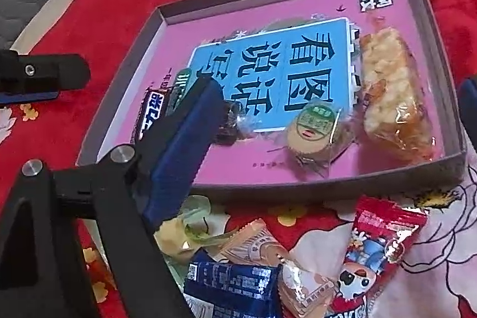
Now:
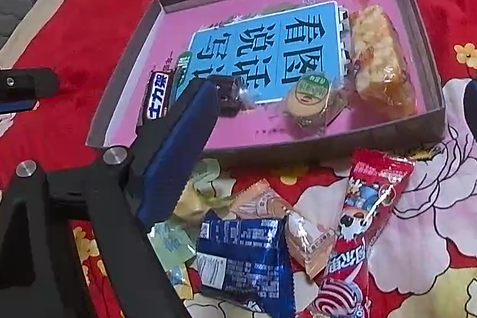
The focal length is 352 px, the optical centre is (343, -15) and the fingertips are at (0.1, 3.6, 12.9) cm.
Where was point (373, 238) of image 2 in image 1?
[376, 295]
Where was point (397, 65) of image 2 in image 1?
[412, 102]
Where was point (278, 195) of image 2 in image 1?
[274, 239]
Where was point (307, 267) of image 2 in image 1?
out of view
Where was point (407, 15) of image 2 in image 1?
[426, 36]
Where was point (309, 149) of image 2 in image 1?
[309, 191]
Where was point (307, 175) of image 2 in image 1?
[308, 217]
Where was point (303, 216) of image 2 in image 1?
[299, 265]
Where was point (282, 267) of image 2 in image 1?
out of view
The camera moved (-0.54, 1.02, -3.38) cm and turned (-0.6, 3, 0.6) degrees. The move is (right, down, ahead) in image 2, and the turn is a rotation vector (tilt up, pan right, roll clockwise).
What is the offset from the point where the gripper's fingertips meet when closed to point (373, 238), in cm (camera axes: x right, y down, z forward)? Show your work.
Match in image 1: (376, 295)
Lens distortion: too large to triangulate
Estimated depth ≈ 16.5 cm
Right of the camera ≈ 1.8 cm
Down from the camera ≈ 14.6 cm
Offset = (right, down, depth) − fingertips = (1.8, 14.6, 16.5) − (0.1, 3.6, 12.9) = (1.7, 11.0, 3.6) cm
Would closing now pinch that exact spot? no
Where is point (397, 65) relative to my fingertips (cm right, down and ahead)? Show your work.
Match in image 1: (412, 102)
Lens distortion: too large to triangulate
Estimated depth ≈ 21.3 cm
Right of the camera ≈ 3.3 cm
Down from the camera ≈ 5.0 cm
Offset = (right, down, depth) − fingertips = (3.3, 5.0, 21.3) − (0.1, 3.6, 12.9) = (3.2, 1.4, 8.4) cm
Would closing now pinch that exact spot? no
